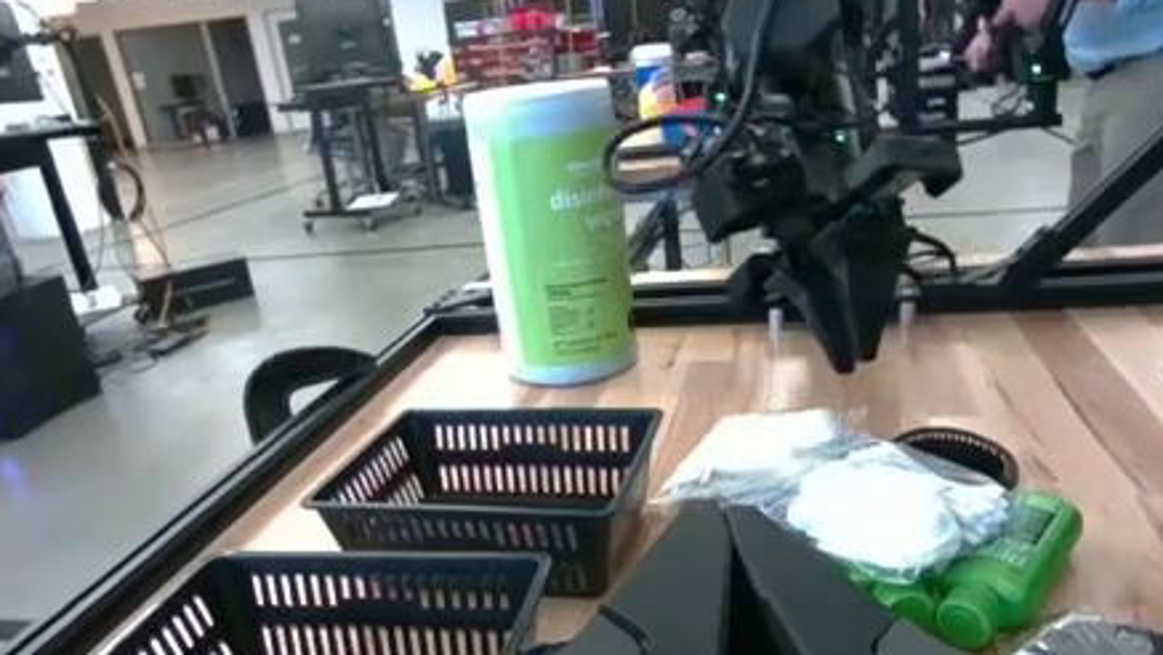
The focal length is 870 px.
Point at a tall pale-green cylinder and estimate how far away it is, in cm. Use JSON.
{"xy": [538, 126], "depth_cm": 59.5}
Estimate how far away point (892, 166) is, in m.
0.443
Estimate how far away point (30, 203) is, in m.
3.777
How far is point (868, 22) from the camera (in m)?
0.536
